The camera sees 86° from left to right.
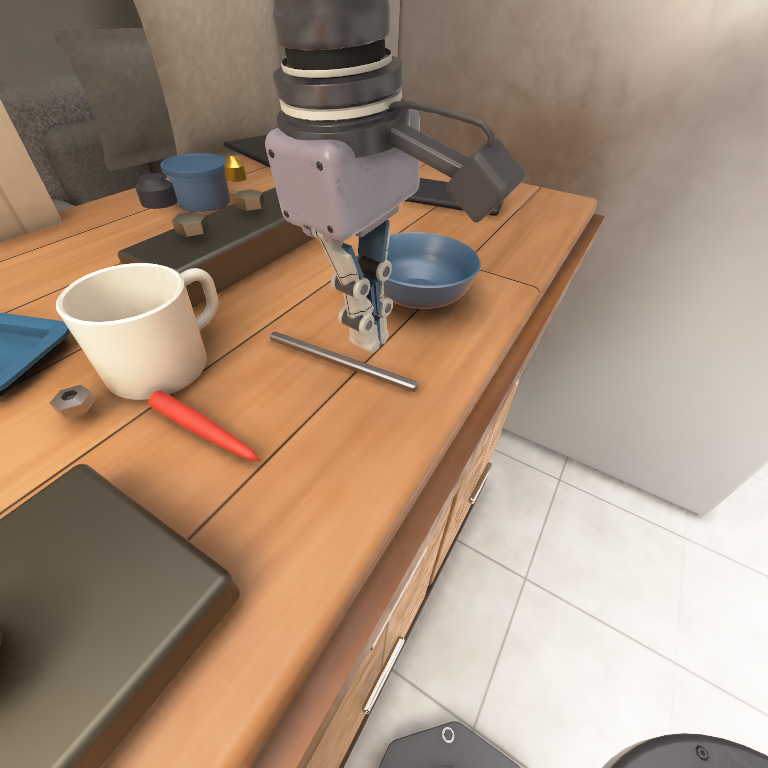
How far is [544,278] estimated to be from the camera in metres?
0.529

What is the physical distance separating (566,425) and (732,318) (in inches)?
21.50

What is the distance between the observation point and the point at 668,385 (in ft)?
3.621

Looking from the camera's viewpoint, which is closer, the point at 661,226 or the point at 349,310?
the point at 349,310

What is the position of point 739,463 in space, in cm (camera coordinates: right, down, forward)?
(97.7, 21.9, 112.7)

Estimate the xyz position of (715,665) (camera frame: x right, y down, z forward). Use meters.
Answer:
(0.817, 0.693, 1.010)

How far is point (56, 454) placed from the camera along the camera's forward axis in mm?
308

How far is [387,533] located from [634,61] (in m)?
0.988

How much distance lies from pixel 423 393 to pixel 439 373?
0.106ft

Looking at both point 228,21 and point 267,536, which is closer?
point 267,536

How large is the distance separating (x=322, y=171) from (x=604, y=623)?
1286 mm

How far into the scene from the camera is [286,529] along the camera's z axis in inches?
10.72

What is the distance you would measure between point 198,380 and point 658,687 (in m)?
1.249

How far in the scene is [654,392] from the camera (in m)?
1.136

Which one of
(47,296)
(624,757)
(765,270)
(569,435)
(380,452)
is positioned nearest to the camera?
(624,757)

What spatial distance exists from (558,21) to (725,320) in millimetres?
732

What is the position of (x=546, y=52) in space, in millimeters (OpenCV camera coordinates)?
(331, -675, 835)

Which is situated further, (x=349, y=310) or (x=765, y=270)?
(x=765, y=270)

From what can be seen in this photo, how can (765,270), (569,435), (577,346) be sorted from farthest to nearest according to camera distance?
(569,435) → (577,346) → (765,270)

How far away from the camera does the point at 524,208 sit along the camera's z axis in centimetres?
69.6

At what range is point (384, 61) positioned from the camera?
189mm

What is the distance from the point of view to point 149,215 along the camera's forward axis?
0.622m

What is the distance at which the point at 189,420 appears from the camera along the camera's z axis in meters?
0.318
